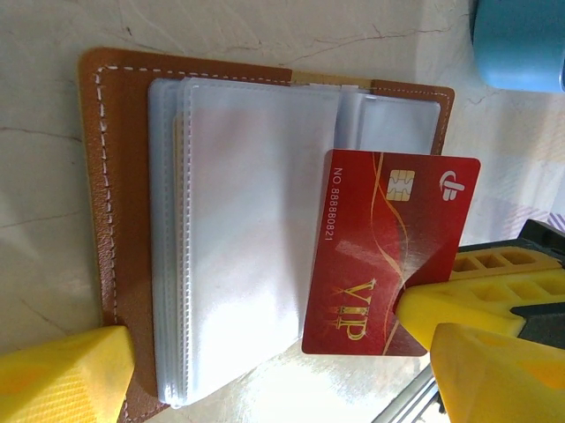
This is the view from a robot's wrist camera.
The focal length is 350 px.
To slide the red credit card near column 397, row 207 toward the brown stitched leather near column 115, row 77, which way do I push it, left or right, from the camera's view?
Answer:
left
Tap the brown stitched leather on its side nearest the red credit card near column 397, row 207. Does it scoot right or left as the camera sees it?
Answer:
left
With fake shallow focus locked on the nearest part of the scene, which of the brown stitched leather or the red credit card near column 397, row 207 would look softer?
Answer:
the red credit card
